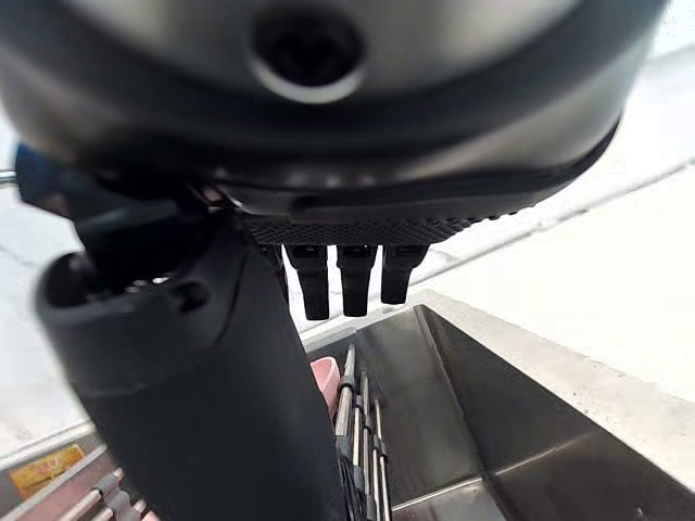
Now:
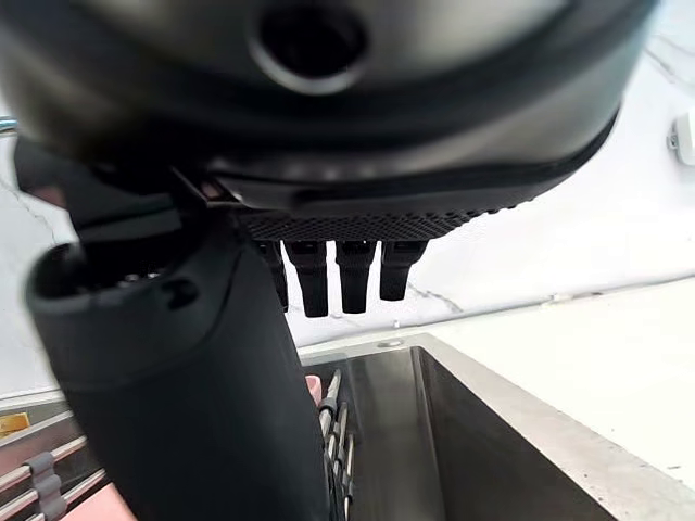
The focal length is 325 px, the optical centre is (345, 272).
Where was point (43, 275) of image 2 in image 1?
on the gripper
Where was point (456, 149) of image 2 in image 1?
moved
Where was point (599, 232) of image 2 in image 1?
hidden
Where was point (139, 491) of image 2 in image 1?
on the gripper
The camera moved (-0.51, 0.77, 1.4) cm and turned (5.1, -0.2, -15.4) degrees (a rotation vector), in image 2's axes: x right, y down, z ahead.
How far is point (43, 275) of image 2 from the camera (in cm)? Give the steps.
Match in image 1: it moves with the camera, so can't triangulate
Depth by eye: about 4.8 cm
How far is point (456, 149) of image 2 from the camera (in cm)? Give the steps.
Match in image 1: it moved, so can't triangulate
Depth by eye: about 5.5 cm
